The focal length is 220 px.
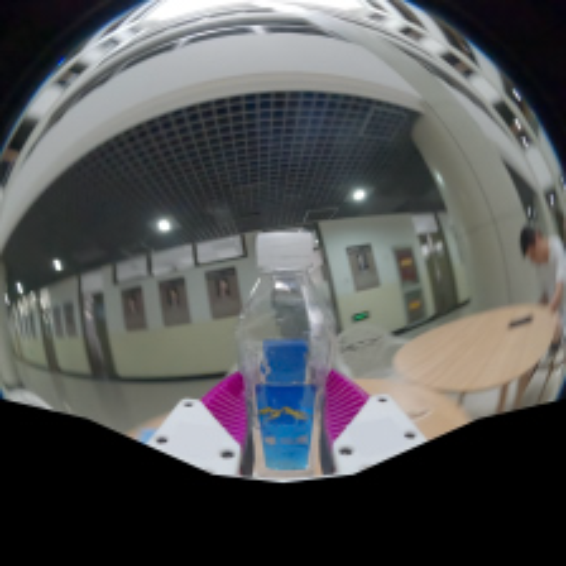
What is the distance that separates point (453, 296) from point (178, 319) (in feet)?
21.097

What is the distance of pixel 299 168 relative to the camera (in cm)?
232.5

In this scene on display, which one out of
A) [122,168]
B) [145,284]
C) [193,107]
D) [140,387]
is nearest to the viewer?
[193,107]

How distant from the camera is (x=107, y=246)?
2.757 meters

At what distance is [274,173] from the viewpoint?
2341 millimetres

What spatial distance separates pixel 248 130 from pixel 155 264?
3.365 metres

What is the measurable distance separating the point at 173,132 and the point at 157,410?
3.210 m

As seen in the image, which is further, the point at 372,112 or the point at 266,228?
the point at 266,228

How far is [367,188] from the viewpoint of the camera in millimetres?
3046

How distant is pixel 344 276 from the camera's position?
4.234m

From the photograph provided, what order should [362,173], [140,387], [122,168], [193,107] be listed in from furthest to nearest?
1. [140,387]
2. [362,173]
3. [122,168]
4. [193,107]

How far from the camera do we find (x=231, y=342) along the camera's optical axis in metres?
3.898

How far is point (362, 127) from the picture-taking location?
5.672ft

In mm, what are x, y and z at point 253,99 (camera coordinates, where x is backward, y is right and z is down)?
(-1275, -232, -1434)

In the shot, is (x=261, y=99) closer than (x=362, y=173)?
Yes

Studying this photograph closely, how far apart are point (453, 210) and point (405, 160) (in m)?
1.072

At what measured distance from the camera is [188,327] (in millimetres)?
3848

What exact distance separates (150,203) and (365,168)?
2.729 metres

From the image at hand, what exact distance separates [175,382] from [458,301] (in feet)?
22.549

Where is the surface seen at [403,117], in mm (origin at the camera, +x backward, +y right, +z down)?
(-1511, 1231, -1695)

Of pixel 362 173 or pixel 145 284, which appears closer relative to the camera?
pixel 362 173

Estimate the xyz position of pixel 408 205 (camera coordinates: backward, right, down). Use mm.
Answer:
(-3972, 2655, -1623)

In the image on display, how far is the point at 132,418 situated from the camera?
186.5 cm
